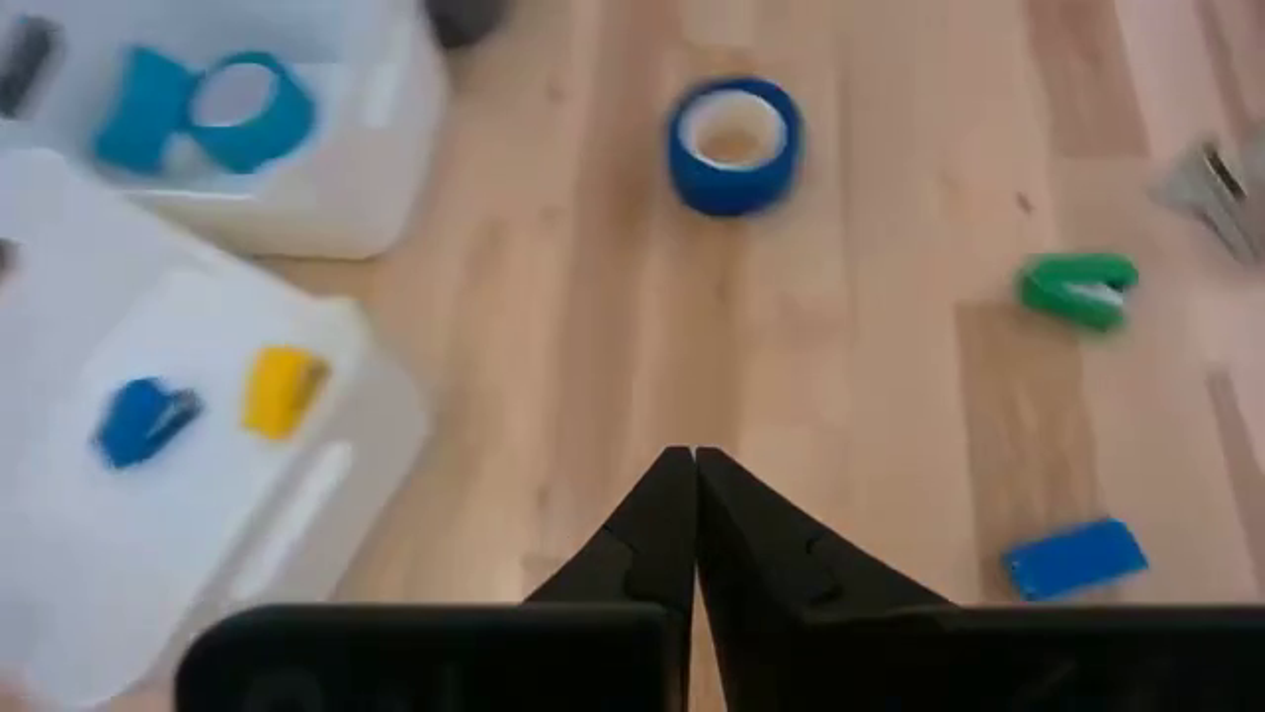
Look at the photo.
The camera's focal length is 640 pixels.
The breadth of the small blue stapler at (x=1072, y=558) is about 20 mm.
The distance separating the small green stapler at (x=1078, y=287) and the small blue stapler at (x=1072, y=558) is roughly 108 mm.
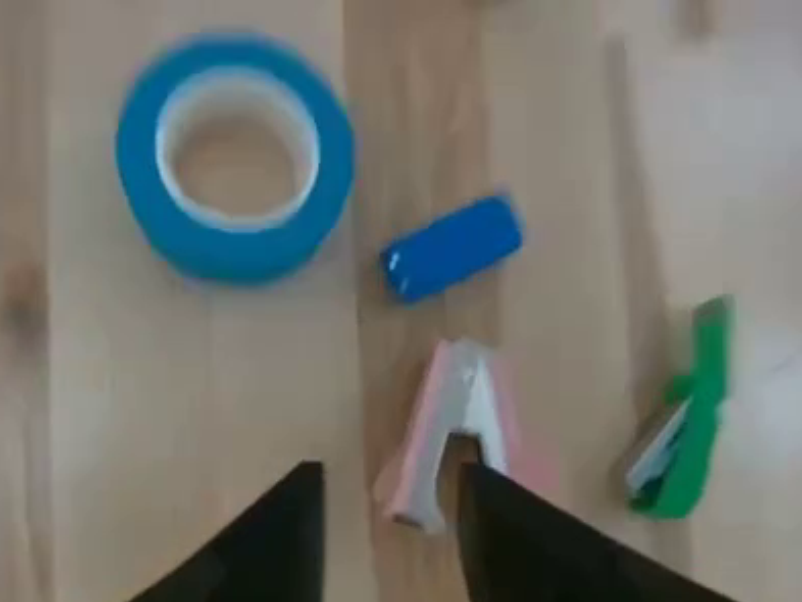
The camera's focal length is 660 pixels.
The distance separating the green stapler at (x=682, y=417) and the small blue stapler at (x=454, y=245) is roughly 90 mm.
